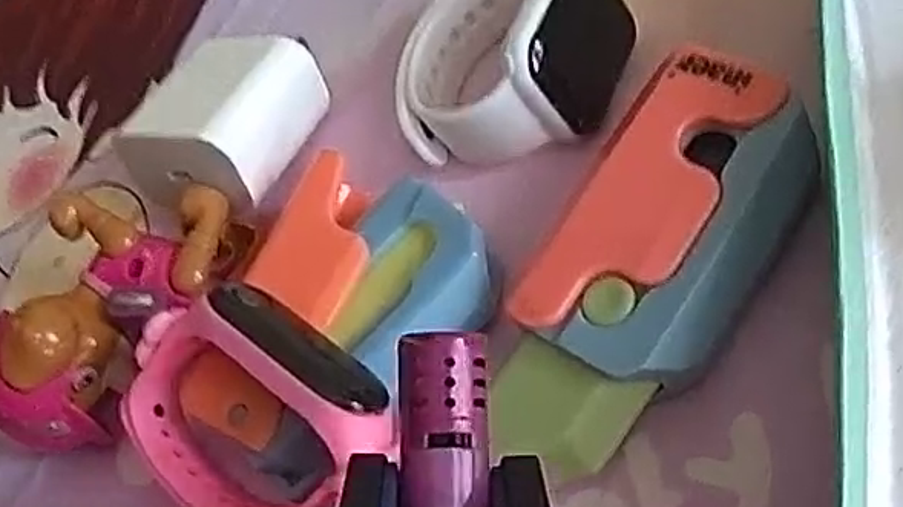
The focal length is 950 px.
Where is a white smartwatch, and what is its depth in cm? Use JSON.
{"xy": [522, 52], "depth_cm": 19.7}
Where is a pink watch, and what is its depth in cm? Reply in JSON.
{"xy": [246, 428], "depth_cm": 19.3}
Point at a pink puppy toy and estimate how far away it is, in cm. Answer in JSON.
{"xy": [60, 368], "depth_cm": 20.9}
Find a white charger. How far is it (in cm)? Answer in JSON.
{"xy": [230, 112], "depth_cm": 22.7}
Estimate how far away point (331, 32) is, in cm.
26.9
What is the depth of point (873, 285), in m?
0.164
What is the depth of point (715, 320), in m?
0.171
